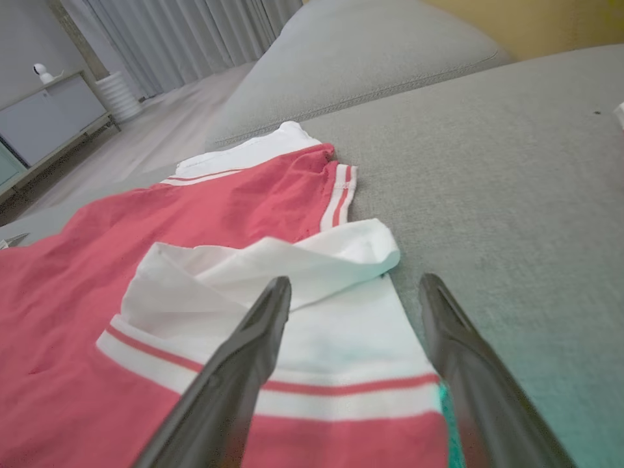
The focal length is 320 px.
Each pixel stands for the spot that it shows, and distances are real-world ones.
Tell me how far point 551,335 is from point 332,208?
0.129 m

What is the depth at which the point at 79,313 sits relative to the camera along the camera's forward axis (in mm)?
208

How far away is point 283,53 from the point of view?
2.753 feet

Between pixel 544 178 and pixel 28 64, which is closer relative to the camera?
pixel 544 178

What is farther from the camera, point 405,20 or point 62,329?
point 405,20

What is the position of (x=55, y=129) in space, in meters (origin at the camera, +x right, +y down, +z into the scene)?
(-1.650, -0.670, 2.282)

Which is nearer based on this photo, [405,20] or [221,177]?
[221,177]

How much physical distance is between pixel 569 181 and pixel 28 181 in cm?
265.1

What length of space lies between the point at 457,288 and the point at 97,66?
3.627m

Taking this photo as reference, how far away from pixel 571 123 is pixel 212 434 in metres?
0.258

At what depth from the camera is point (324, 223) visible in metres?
0.187

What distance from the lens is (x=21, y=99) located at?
2.104m

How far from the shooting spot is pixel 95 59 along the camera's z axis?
2906mm

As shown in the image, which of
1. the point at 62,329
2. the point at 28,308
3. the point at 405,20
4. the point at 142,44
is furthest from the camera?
the point at 142,44

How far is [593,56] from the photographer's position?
0.277 metres

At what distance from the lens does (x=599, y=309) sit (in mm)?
107

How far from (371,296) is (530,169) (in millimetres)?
121

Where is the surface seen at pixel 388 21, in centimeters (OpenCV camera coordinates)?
(17.0, -47.1, 72.8)

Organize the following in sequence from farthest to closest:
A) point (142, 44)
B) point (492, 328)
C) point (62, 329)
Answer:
point (142, 44), point (62, 329), point (492, 328)

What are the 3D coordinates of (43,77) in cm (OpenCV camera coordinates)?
(-184.9, -107.9, 245.1)

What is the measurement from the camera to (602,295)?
11.0 cm

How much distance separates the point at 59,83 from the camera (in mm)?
2382

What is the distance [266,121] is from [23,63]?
291.1 cm
